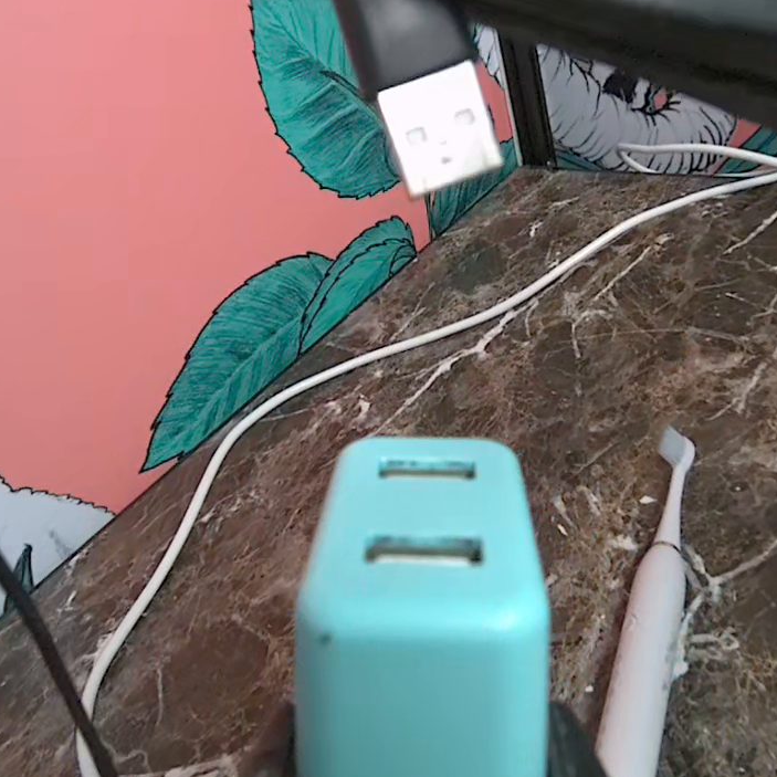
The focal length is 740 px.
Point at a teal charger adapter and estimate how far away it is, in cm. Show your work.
Pixel: (420, 716)
Opposite edges: (295, 711), (547, 715)
Span in pixels = √((547 - 295)² + (715 - 711)²) = 252 px
Real span ≈ 2.5 cm
Distance = focal length × real span / span in pixels = 740 × 2.5 / 252 = 7.3 cm
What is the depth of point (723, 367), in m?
0.485
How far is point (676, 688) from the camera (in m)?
0.329
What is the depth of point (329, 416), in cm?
56.1
